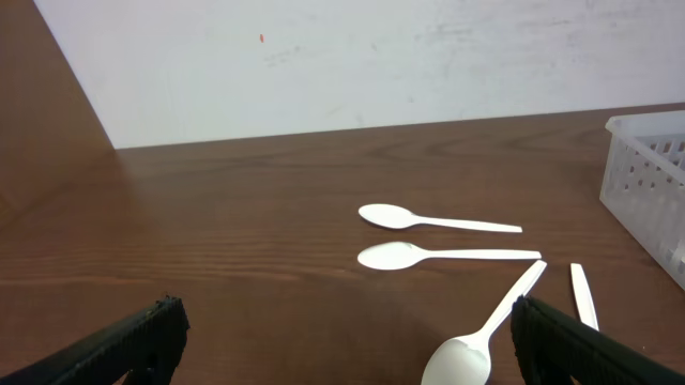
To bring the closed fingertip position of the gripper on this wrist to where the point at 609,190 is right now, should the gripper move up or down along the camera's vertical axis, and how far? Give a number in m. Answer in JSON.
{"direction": "up", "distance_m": 0.036}

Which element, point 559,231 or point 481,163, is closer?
point 559,231

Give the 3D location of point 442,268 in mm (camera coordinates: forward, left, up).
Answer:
(321, -90, -70)

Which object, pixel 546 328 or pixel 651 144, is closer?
pixel 546 328

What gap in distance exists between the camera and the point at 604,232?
333mm

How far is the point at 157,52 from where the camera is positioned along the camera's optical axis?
0.56 meters

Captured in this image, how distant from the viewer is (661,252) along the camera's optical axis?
289 millimetres

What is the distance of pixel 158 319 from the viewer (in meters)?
0.08

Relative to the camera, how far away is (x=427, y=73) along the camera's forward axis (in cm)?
53.7

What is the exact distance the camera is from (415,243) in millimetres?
353

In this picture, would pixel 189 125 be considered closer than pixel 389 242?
No

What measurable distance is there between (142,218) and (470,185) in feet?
1.39

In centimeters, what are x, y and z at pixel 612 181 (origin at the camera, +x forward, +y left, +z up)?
(34.1, -26.6, 1.2)

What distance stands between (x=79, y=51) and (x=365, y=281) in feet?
2.01

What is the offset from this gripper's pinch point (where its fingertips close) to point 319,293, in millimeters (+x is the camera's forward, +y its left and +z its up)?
(220, 22, -57)

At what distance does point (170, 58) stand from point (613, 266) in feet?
2.12

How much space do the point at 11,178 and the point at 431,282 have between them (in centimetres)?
60.3

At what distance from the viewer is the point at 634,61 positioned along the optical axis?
1.653ft

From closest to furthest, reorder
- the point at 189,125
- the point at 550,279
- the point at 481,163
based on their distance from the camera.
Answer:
the point at 550,279 → the point at 481,163 → the point at 189,125

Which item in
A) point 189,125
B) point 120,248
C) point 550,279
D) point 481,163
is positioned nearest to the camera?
point 550,279

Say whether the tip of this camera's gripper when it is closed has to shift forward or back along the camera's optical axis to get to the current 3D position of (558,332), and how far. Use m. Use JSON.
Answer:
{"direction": "back", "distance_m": 0.022}

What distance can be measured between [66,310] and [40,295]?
51 millimetres

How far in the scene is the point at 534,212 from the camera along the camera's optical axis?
0.37m

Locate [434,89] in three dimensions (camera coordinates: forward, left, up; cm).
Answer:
(55.1, -14.1, 16.5)

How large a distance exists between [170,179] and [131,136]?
0.641 ft

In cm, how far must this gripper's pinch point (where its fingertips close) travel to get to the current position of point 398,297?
21.8

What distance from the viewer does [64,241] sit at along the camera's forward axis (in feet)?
1.43
